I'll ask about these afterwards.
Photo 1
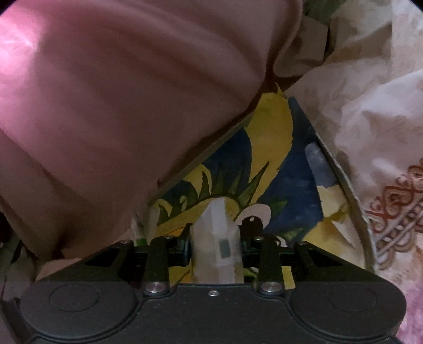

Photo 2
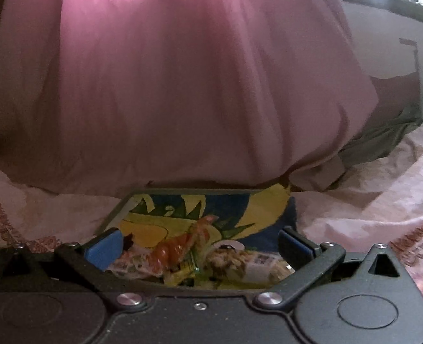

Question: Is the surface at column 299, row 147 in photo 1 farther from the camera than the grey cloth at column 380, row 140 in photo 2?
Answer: no

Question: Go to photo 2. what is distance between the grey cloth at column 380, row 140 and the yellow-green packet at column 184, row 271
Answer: ~25.9 in

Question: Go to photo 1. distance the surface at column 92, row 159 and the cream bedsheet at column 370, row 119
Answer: ~24.8 in

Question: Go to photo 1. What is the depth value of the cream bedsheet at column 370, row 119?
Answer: ~4.5 in

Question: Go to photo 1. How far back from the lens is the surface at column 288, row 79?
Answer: ~12.1 in

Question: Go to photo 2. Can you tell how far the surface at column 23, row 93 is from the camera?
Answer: ~24.2 in

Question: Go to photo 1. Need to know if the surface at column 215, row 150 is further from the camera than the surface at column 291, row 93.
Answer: yes

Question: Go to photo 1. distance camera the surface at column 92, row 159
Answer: ~20.2 in

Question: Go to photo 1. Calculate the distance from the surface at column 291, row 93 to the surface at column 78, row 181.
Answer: ~25.3 in

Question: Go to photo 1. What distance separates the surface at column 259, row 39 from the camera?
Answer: ~10.2 in

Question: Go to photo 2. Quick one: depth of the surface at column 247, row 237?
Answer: ~16.4 in

